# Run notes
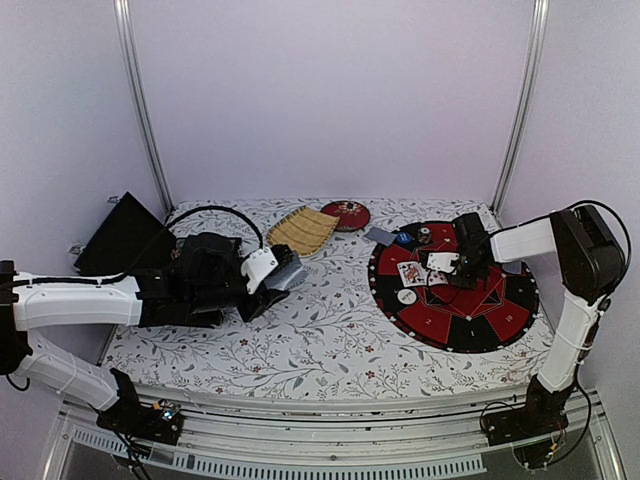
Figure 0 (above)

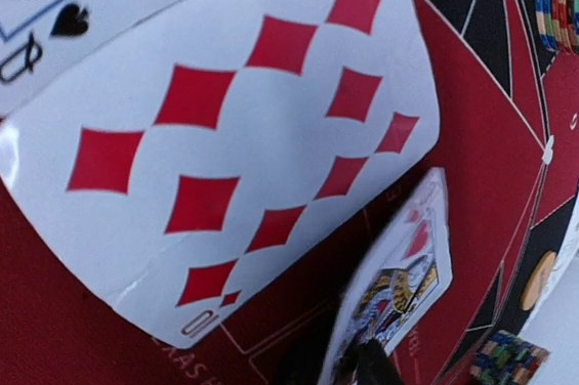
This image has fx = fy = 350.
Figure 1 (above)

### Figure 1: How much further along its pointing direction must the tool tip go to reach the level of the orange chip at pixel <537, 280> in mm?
95

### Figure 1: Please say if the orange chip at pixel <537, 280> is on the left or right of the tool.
right

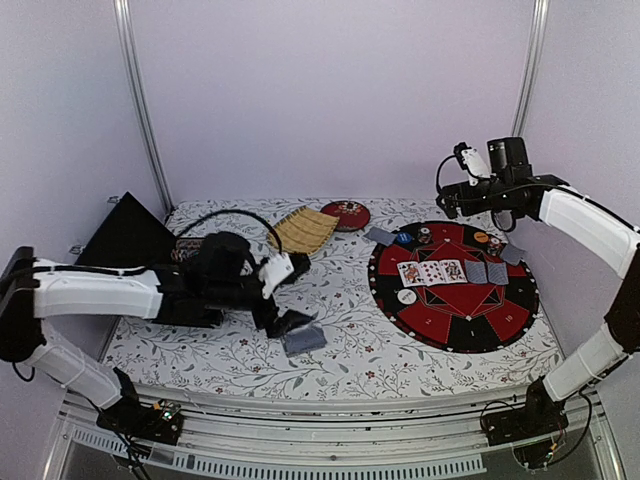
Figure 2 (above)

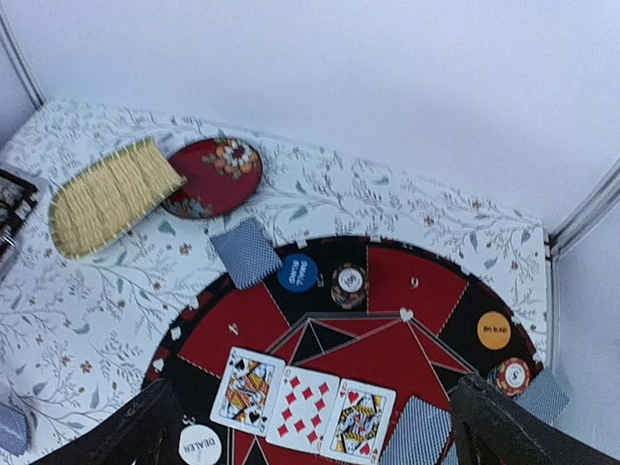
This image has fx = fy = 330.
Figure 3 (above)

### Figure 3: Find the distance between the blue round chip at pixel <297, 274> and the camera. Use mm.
383

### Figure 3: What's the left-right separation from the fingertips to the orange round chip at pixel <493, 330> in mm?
right 222

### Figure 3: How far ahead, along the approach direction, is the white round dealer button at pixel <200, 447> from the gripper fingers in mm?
92

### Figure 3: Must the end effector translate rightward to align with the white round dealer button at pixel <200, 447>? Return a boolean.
False

